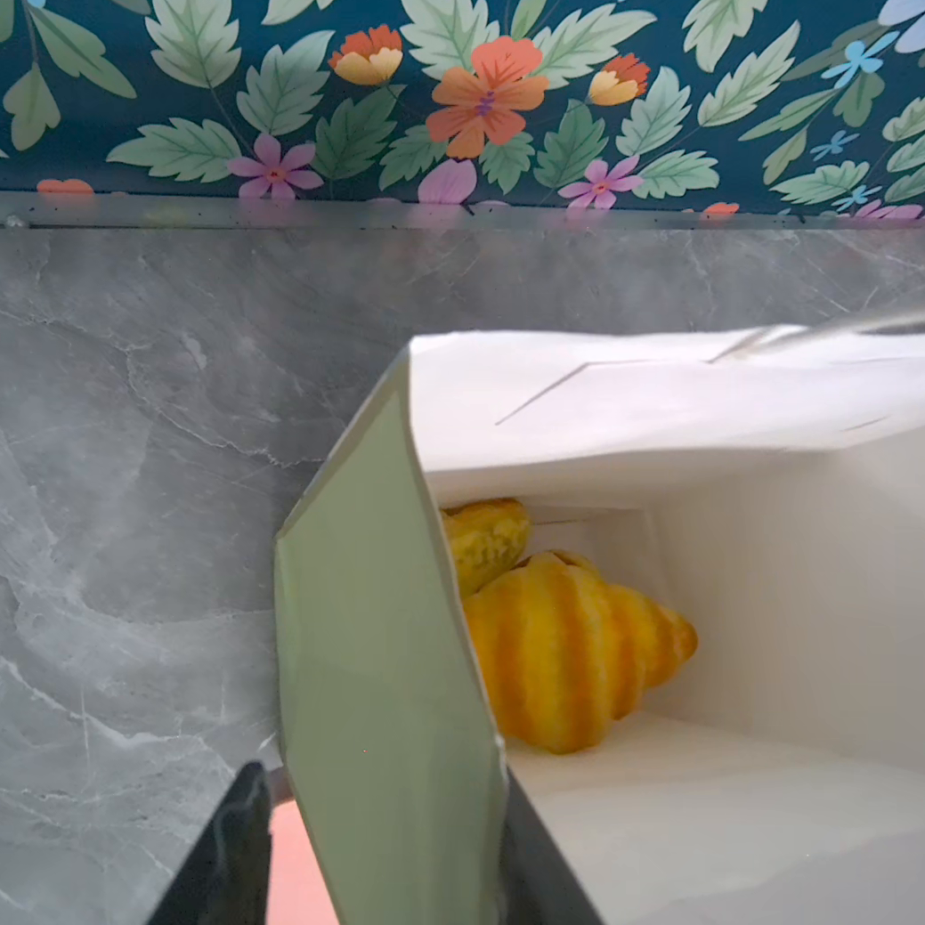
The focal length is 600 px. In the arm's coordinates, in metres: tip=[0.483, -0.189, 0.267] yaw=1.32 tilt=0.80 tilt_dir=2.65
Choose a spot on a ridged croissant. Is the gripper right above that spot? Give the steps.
Ridged croissant: pixel (575, 642)
Going straight down, the gripper lands at: (263, 700)
Gap right in the image ≈ 0.121 m
Gap up in the image ≈ 0.025 m
Image right, in the arm's axes = (cos(yaw), sin(yaw)) = (cos(1.32), sin(1.32)) = (0.248, 0.969)
Image up, in the arm's axes = (-sin(yaw), cos(yaw)) = (-0.969, 0.248)
Move = gap right · image right + gap up · image up = 0.121 · (0.248, 0.969) + 0.025 · (-0.969, 0.248) = (0.006, 0.123) m
New position = tip + move = (0.483, -0.189) + (0.006, 0.123) = (0.489, -0.066) m
Distance to move = √(0.006² + 0.123²) = 0.123 m
Lined up (within 0.02 m)? 0.123 ≥ 0.02, so no
